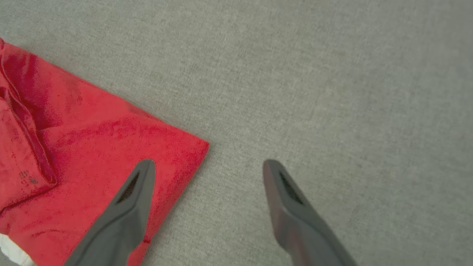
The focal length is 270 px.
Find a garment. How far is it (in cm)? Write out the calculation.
Position in the image: (71, 159)
Endpoints: (11, 260), (99, 88)
Apparent span = √((99 - 11)² + (260 - 88)²) = 193 px
True span ≈ 16.5 cm
Distance = focal length · true span / apparent span = 270 · 16.5 / 193 = 23.1 cm
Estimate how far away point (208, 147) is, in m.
0.22
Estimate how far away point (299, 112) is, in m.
0.22
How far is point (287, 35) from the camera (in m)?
0.23
